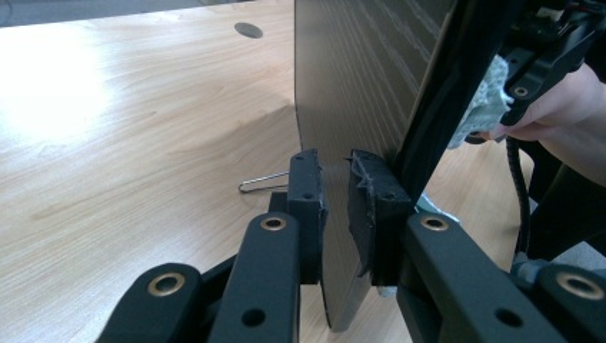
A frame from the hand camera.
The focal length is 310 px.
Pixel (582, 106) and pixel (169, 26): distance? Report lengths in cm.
48.8 cm
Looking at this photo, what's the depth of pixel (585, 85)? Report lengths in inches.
7.8 in
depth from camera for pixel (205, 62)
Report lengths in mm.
428 mm
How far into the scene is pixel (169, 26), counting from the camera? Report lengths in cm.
45.4 cm
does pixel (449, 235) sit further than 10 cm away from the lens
no
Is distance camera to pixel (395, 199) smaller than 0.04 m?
no
